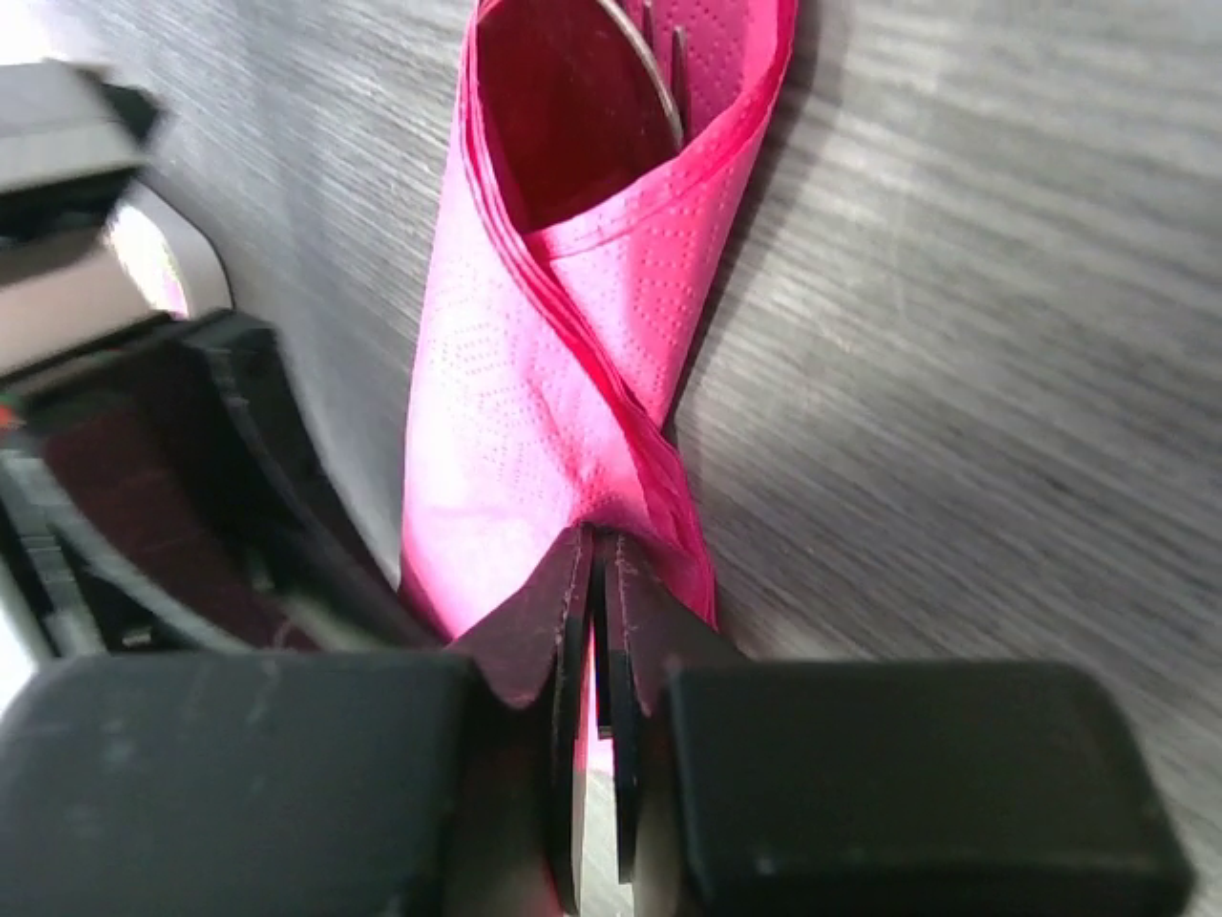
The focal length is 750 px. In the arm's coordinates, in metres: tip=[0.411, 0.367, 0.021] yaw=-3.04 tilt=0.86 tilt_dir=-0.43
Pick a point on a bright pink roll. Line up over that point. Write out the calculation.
Bright pink roll: at (558, 329)
Where the gripper would land: (618, 537)
Offset right in the picture ≈ 0.003 m
Offset up in the picture ≈ 0.048 m
Picture right, in the arm's axes = (cos(yaw), sin(yaw)) = (cos(-3.04), sin(-3.04)) = (-0.995, -0.101)
Picture up, in the arm's axes = (-sin(yaw), cos(yaw)) = (0.101, -0.995)
Move = offset right · picture right + offset up · picture up = 0.003 · (-0.995, -0.101) + 0.048 · (0.101, -0.995) = (0.002, -0.048) m
New position = tip + move = (0.411, 0.367) + (0.002, -0.048) = (0.413, 0.319) m
Distance to move = √(0.002² + (-0.048)²) = 0.048 m
Already lined up (within 0.02 m)? 0.048 ≥ 0.02, so no
